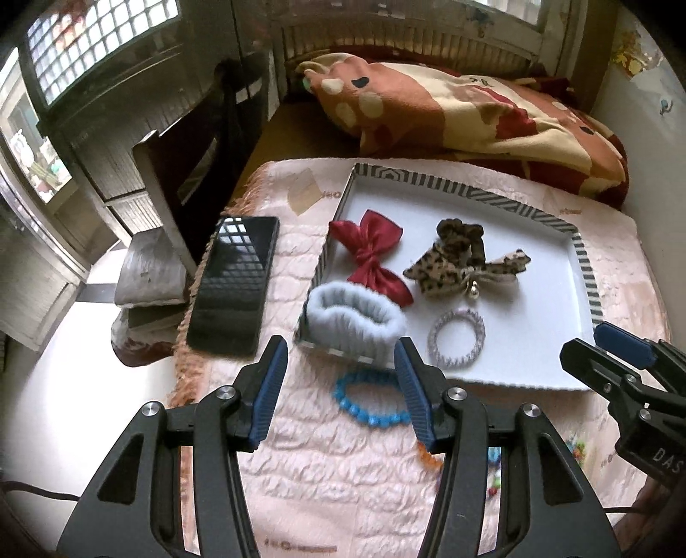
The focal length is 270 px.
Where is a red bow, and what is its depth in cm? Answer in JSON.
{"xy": [377, 233], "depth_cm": 26.1}
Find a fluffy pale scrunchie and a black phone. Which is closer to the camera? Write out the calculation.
Fluffy pale scrunchie: at (351, 318), depth ≈ 19.2 cm
Black phone: at (225, 324), depth ≈ 22.8 cm
Compare the depths: 19.2 < 22.8
Closer to the camera: fluffy pale scrunchie
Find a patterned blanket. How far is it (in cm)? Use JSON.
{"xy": [413, 111], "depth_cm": 26.6}
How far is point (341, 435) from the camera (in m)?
0.19
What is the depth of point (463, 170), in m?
0.30
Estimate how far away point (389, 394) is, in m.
0.20
